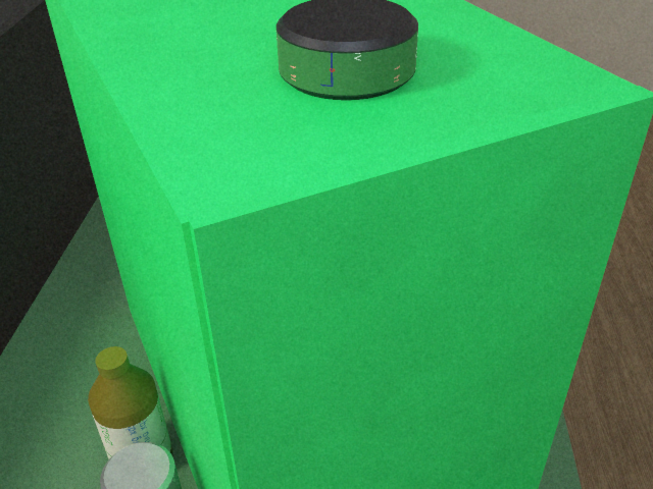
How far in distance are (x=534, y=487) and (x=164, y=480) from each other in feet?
1.111

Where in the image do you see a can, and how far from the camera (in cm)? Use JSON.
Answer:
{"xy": [347, 48], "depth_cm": 37.2}

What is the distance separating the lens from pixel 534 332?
1.563ft

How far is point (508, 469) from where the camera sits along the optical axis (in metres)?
0.585

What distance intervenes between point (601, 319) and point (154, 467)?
176.1cm

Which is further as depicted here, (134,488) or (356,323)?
(134,488)

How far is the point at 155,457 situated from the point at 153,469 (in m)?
0.012

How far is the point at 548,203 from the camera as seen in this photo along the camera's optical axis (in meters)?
0.401

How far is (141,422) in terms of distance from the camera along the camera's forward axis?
2.229 feet

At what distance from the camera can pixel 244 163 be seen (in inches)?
13.43

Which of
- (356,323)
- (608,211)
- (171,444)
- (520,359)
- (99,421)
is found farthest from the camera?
(171,444)

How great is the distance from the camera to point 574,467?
74.0cm

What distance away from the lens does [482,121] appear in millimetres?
371

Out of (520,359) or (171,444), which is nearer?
(520,359)

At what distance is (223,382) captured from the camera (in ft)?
1.185

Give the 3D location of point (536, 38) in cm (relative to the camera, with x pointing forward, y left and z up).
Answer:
(46.3, -14.3, 14.1)

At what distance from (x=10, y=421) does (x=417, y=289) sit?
0.621 meters

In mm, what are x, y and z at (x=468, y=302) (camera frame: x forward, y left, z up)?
(421, -88, -36)

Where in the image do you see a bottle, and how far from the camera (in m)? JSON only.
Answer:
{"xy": [126, 403], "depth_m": 0.663}
